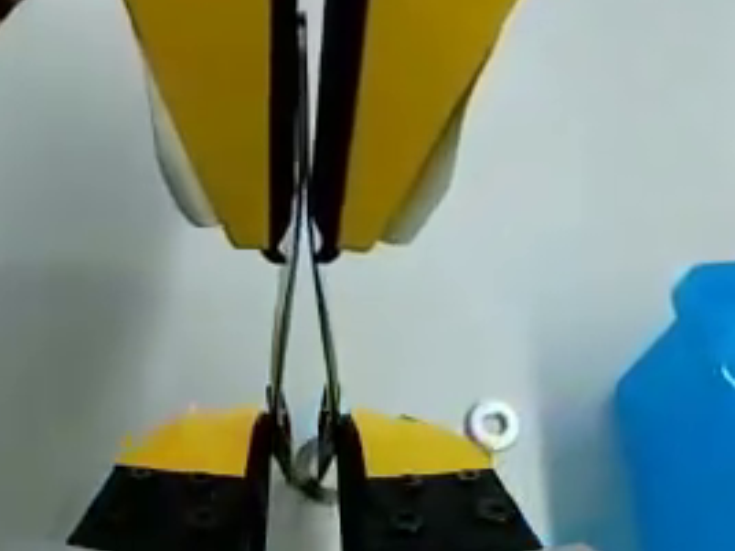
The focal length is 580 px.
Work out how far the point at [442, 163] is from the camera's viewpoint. 61 mm or so.
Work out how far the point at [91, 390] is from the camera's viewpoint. 148 mm or so.
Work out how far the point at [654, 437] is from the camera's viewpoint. 145 mm or so.
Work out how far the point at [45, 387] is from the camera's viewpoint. 144 mm or so.
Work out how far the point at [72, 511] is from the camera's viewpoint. 127 mm or so.
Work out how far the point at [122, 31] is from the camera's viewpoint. 248 mm or so.
